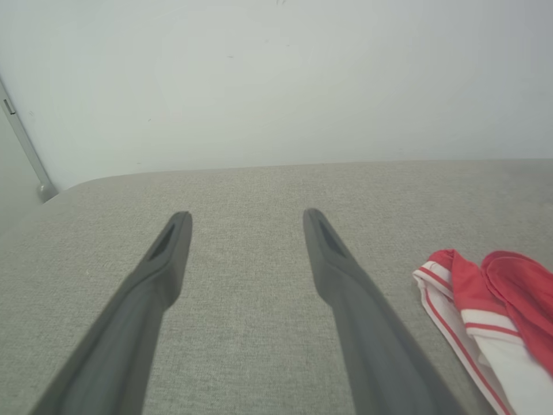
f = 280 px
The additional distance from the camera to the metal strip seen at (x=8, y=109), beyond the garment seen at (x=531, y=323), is 44.4 centimetres.
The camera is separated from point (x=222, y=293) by 24.6 centimetres.
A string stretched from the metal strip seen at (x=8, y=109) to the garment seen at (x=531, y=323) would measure 97.8 centimetres.
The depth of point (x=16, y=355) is 20.5 centimetres.
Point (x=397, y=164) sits 46.0 centimetres from the camera.
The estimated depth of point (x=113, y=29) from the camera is 54.8 centimetres.
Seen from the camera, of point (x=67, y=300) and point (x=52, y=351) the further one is point (x=67, y=300).
